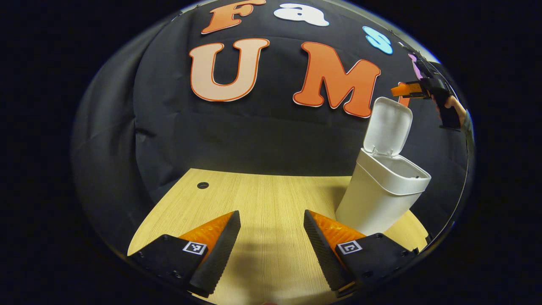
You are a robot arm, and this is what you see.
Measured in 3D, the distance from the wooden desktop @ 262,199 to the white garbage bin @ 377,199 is 15.5 inches.
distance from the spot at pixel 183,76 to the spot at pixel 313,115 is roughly 23.0 inches
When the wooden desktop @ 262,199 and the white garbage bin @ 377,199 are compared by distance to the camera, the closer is the white garbage bin.
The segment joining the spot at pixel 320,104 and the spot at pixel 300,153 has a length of 9.7 inches.
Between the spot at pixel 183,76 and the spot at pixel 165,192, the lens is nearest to the spot at pixel 183,76.
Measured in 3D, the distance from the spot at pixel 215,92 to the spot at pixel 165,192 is 22.7 inches.
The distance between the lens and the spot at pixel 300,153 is 22.5 inches.
